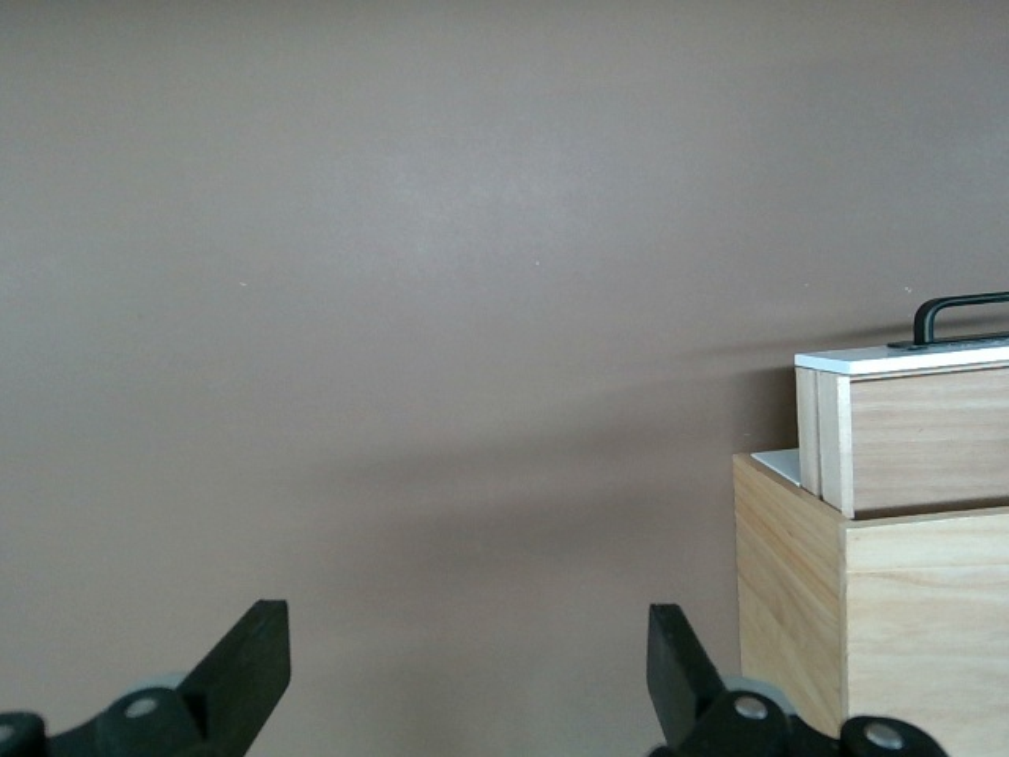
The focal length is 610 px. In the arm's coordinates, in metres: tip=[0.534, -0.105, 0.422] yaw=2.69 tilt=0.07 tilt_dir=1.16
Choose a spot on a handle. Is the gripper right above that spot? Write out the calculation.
Handle: pixel (930, 308)
Going straight down, the gripper lands at: (497, 378)
Error right in the picture ≈ 0.312 m
Error up in the picture ≈ 0.067 m
Picture right, in the arm's axes = (cos(yaw), sin(yaw)) = (cos(2.69), sin(2.69)) = (-0.900, 0.436)
Picture up, in the arm's axes = (-sin(yaw), cos(yaw)) = (-0.436, -0.900)
Move = error right * picture right + error up * picture up = 0.312 * (-0.900, 0.436) + 0.067 * (-0.436, -0.900) = (-0.310, 0.076) m
Target = tip + move = (0.534, -0.105) + (-0.310, 0.076) = (0.224, -0.029) m
Length of the move = sqrt((-0.310)^2 + 0.076^2) = 0.319 m
Lined up (within 0.02 m)? 0.319 >= 0.02, so no
